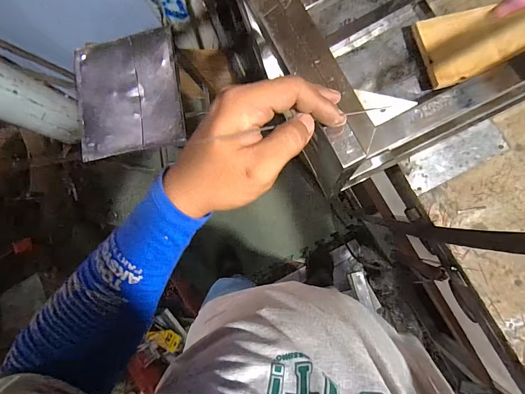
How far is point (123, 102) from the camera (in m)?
0.97
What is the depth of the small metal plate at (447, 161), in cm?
61.4
